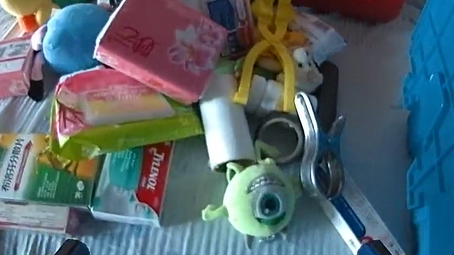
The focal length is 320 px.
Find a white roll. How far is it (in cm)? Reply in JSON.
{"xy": [228, 139], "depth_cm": 31.8}
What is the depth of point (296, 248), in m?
0.307
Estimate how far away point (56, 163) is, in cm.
31.8
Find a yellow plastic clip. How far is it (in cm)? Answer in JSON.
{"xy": [272, 9], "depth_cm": 38.8}
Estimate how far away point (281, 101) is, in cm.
34.2
